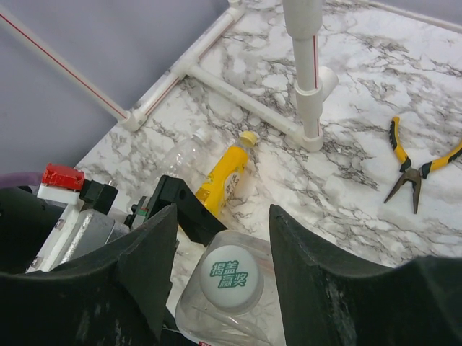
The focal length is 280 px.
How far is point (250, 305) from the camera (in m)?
0.135
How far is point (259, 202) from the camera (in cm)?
50.0
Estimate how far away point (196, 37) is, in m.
0.763
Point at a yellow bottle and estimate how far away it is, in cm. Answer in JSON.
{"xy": [217, 189], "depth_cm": 45.8}
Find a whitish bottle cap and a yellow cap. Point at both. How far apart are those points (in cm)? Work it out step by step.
Whitish bottle cap: pixel (232, 277), depth ≈ 13.2 cm
Yellow cap: pixel (247, 138), depth ≈ 51.9 cm
Difference across the image ≈ 11.8 cm
Depth difference = 51.9 − 13.2 = 38.7 cm
Straight-line distance = √(difference across the image² + depth difference²) = √(11.8² + 38.7²) = 40.5 cm
